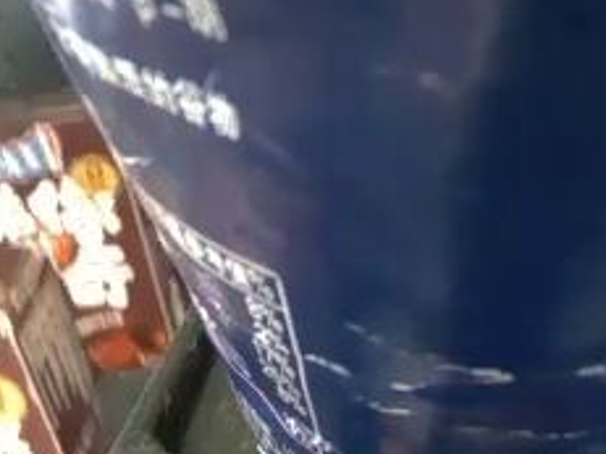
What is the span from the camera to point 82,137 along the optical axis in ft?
1.226

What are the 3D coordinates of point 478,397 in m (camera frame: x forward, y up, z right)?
(0.053, -0.011, 0.011)

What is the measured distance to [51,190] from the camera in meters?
0.385

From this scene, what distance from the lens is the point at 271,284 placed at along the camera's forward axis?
0.166ft

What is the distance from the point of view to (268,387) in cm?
6.2

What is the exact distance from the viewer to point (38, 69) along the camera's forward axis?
46.2cm

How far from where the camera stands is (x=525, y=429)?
0.056 metres

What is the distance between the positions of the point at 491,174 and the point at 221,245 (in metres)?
0.018

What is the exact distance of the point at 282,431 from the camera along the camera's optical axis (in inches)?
2.69

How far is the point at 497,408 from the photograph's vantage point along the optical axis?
5.4 cm

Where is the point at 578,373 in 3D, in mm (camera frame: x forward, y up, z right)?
(50, -9, 16)

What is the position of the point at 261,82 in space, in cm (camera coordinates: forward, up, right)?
(3.9, 0.6, -0.2)

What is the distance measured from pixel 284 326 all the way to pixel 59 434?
0.251 meters

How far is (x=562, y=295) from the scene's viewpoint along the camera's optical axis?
0.145 feet
